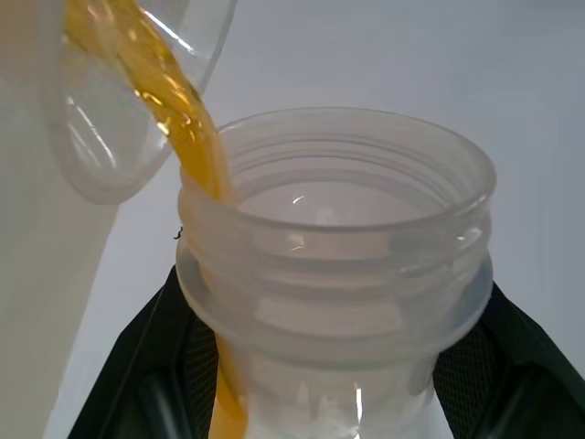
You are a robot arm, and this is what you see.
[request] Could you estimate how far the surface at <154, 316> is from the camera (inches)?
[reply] Roughly 2.6 in from the viewpoint.
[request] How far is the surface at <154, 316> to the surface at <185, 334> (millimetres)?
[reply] 7 mm or so.
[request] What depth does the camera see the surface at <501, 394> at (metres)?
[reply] Its depth is about 0.063 m.
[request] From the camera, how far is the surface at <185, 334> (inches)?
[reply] 2.5 in from the camera.
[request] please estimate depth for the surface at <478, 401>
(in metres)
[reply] Somewhere near 0.067 m.
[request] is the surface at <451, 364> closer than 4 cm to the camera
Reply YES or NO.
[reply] NO
